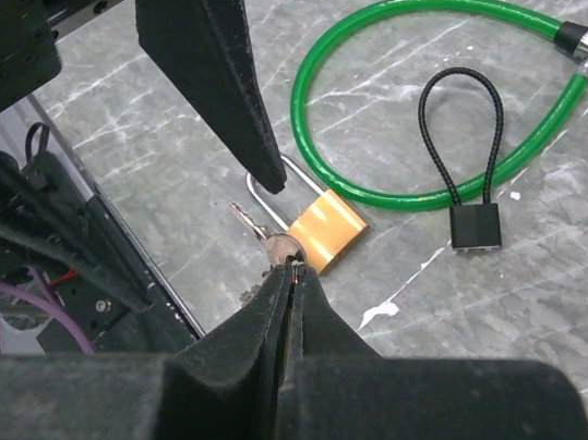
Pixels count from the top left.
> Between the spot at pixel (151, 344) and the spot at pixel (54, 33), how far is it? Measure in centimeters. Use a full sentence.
A string stretched from the spot at pixel (54, 33) to the spot at pixel (151, 344) would measure 32.0 centimeters.
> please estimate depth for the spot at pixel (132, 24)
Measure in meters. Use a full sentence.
Measured from the camera, the spot at pixel (132, 24) is 0.500 meters away.
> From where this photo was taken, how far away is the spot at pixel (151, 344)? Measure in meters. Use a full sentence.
The distance between the lens and the spot at pixel (151, 344) is 0.417 meters.
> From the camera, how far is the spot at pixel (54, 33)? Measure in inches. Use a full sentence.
The estimated depth of the spot at pixel (54, 33) from the camera is 5.9 inches.
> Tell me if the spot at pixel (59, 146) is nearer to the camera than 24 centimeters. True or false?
false
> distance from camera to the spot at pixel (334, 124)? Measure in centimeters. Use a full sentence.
The depth of the spot at pixel (334, 124) is 40.3 centimeters.
